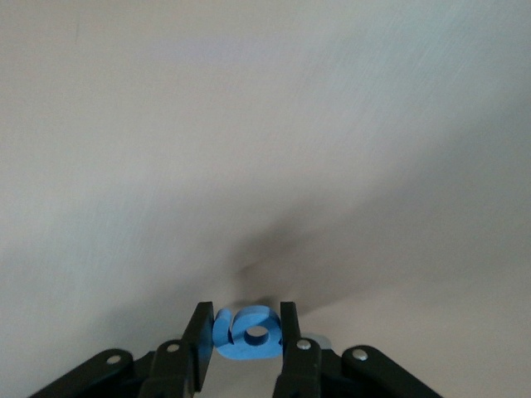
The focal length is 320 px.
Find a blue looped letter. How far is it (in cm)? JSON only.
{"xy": [236, 344], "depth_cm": 14.8}
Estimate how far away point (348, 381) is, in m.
0.103
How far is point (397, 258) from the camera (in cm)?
17.3
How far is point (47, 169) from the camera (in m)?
0.177
